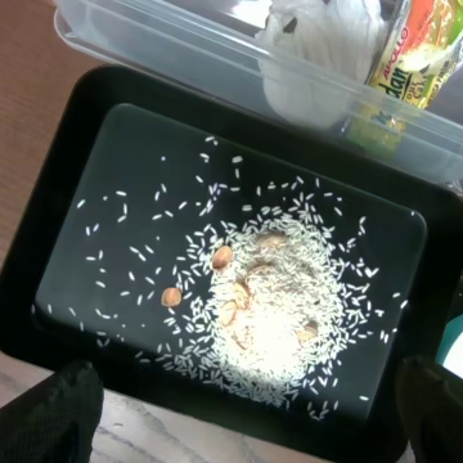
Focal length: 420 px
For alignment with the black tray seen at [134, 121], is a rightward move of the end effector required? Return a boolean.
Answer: False
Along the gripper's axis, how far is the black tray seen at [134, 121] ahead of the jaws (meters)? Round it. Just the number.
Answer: 0.23
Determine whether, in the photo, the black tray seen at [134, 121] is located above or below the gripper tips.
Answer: Above
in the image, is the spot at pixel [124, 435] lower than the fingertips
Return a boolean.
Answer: True
